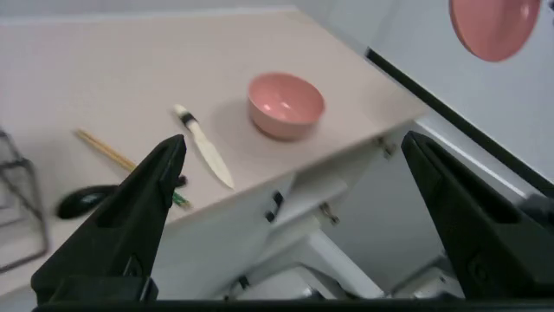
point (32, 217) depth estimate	0.35 m
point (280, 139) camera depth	0.54 m
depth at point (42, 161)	0.41 m
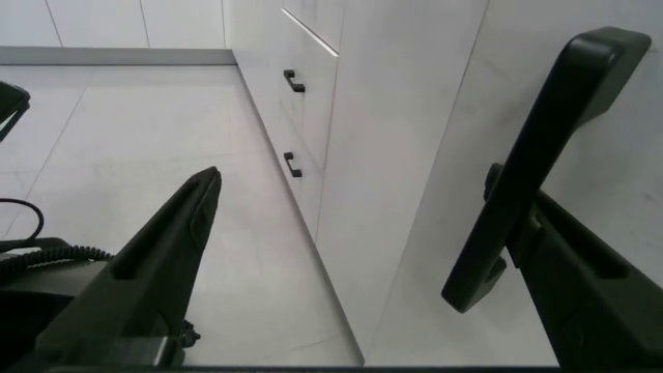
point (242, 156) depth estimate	1.19 m
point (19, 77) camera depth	1.66 m
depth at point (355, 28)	0.44 m
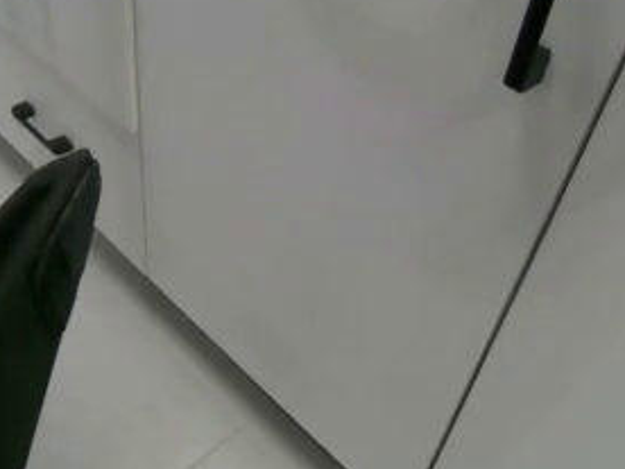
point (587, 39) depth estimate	0.33 m
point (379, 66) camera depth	0.43 m
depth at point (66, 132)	0.83 m
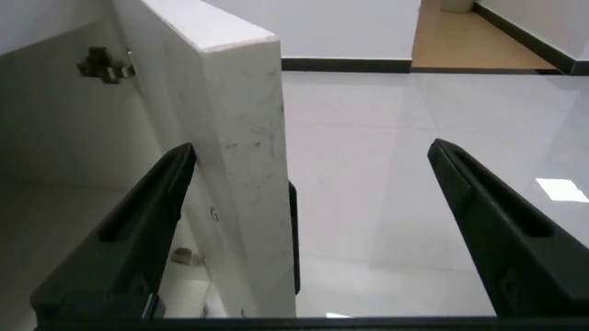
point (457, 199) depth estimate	0.10 m
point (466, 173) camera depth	0.10 m
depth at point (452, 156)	0.11 m
